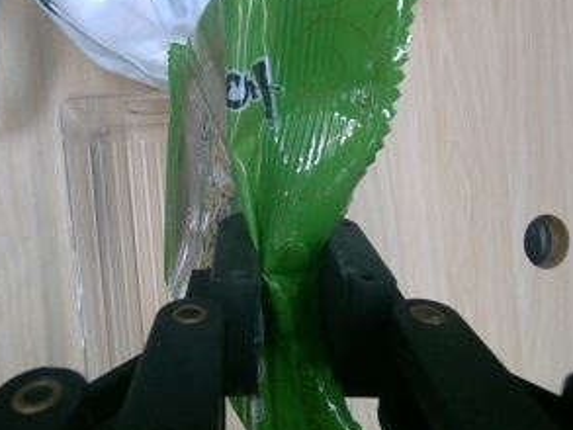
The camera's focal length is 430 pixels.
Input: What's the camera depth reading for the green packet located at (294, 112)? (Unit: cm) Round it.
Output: about 8 centimetres
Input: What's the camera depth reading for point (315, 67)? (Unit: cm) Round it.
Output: about 8 centimetres
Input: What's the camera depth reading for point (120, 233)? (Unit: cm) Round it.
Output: about 30 centimetres
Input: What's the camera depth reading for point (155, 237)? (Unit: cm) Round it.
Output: about 31 centimetres
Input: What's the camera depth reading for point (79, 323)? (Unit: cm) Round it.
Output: about 29 centimetres
